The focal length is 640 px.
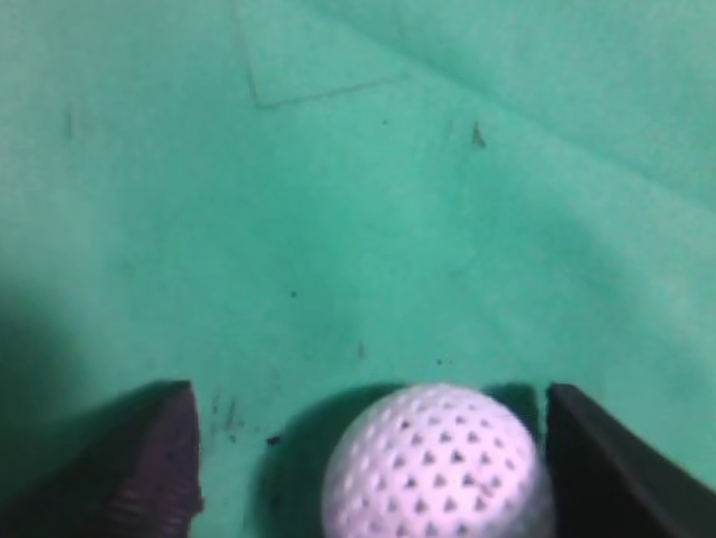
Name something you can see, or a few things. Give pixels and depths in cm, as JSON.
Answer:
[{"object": "ball", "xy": [437, 486], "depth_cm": 10.0}]

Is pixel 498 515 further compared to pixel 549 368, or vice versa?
pixel 549 368

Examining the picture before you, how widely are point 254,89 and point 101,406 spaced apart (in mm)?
67

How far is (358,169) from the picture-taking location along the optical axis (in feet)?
0.420

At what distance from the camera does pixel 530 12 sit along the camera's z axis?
0.130 metres

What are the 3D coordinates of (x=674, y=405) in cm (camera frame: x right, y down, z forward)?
(6.9, 2.9, 14.0)

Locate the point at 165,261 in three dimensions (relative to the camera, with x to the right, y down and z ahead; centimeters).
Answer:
(-3.7, -0.2, 12.5)

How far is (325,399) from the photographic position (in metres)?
0.130

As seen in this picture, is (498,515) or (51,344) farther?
(51,344)

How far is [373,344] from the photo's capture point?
5.12 inches

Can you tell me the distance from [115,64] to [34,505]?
8.0 cm

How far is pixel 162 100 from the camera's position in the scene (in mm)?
123

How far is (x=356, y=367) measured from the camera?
0.130m

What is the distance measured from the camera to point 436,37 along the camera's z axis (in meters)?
0.132

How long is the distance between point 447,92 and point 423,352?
2.14 inches

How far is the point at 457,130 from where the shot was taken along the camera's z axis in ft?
0.436

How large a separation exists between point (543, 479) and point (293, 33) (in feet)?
0.307
